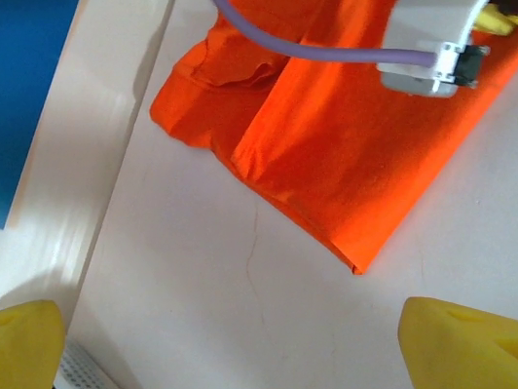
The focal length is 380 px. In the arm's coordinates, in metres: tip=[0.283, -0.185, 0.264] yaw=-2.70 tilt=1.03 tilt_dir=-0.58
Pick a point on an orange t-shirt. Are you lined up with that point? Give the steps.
Orange t-shirt: at (341, 150)
Spot straight below the gripper: (461, 320)
Gap right in the picture: about -0.065 m
Gap up in the picture: about 0.147 m
Picture right, in the arm's axes = (cos(yaw), sin(yaw)) = (cos(-2.70), sin(-2.70)) = (-0.904, -0.427)
Picture up, in the arm's axes = (-sin(yaw), cos(yaw)) = (0.427, -0.904)
Move = gap right * picture right + gap up * picture up = -0.065 * (-0.904, -0.427) + 0.147 * (0.427, -0.904) = (0.122, -0.105) m
Target = tip + move = (0.283, -0.185) + (0.122, -0.105) = (0.405, -0.290) m
Distance to move = sqrt(0.122^2 + (-0.105)^2) = 0.161 m
Lined up (within 0.02 m)? 0.161 >= 0.02, so no
